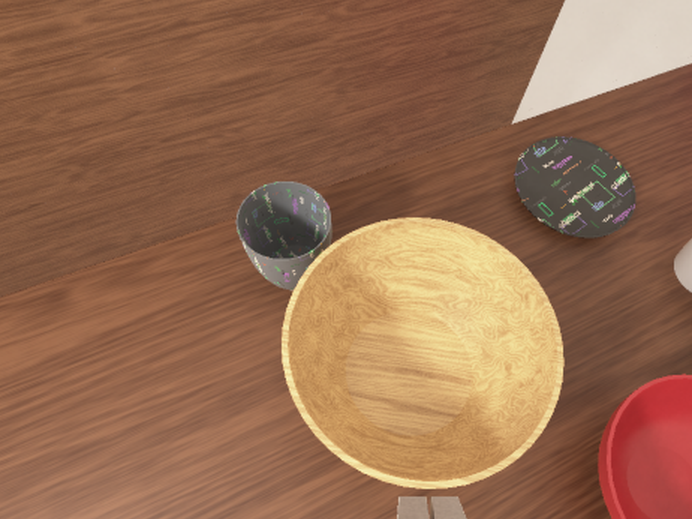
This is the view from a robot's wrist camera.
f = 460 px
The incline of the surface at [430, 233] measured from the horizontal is 83 degrees.
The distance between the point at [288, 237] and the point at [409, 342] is 155 mm.
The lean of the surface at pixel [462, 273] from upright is 24 degrees.
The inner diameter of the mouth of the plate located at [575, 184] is 131 mm.
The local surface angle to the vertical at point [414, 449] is 37 degrees.
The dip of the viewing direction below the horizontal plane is 61 degrees.
